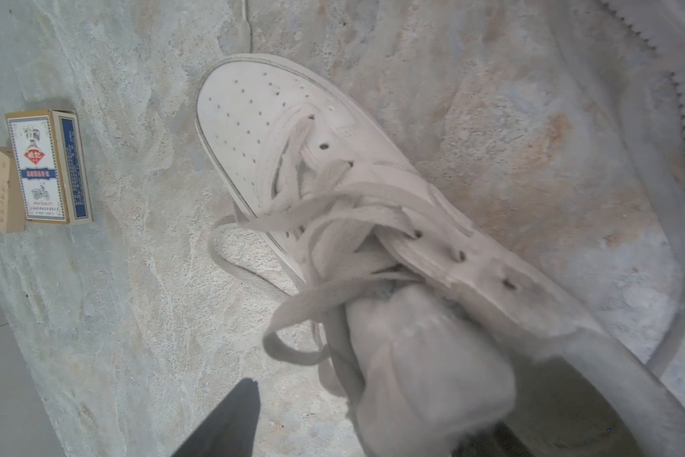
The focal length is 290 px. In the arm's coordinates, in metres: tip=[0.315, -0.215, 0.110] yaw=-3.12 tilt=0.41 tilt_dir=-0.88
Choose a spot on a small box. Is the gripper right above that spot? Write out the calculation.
Small box: at (45, 133)
Going straight down, the gripper lands at: (389, 284)
Offset right in the image ≈ -0.273 m
Offset up in the image ≈ 0.100 m
Image right, in the arm's axes = (cos(yaw), sin(yaw)) = (cos(-3.12), sin(-3.12)) = (-1.000, -0.022)
Image up, in the arm's axes = (-sin(yaw), cos(yaw)) = (0.022, -1.000)
Move = offset right × image right + offset up × image up = -0.273 × (-1.000, -0.022) + 0.100 × (0.022, -1.000) = (0.275, -0.094) m
Target = tip + move = (0.315, -0.215) + (0.275, -0.094) = (0.590, -0.309) m
Length of the move = √(0.275² + (-0.094)²) = 0.291 m
Lined up (within 0.02 m)? 0.291 ≥ 0.02, so no
